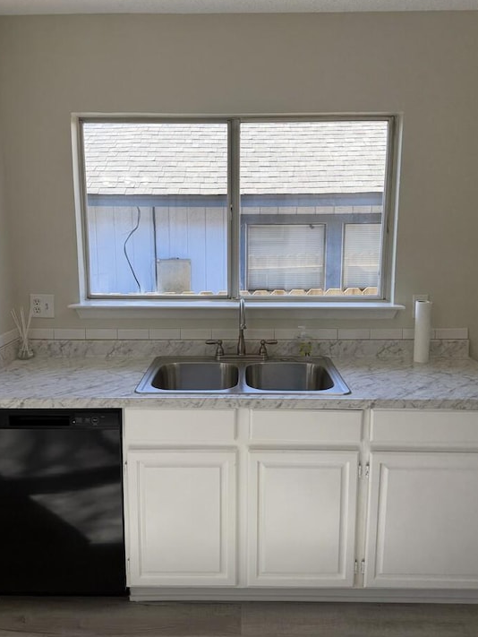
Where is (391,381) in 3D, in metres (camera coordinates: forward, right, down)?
(1.95, 0.67, 0.27)

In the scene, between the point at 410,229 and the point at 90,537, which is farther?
the point at 410,229

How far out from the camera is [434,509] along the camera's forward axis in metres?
1.84

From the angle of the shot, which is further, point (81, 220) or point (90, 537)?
point (81, 220)

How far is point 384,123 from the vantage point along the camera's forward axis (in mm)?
2189

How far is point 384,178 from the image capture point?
7.34 feet

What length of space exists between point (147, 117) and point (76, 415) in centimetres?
147

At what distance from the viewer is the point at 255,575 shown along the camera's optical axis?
1892mm

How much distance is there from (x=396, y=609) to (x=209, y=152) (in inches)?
88.8

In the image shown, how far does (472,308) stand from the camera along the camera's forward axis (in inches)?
89.6

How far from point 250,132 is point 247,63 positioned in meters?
0.31

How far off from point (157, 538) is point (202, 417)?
1.79ft

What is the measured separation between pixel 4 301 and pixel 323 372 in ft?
5.28

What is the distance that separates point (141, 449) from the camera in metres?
1.80

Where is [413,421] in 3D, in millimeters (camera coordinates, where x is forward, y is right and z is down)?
(1782, 695, 407)

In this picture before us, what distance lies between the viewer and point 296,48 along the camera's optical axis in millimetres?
2046

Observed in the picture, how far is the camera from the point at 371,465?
1811 millimetres

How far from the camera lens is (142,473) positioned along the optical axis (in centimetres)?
181

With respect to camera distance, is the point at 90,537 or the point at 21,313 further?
the point at 21,313

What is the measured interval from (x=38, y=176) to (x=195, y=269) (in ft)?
2.99

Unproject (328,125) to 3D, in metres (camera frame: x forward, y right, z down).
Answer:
(2.20, 0.46, -0.98)
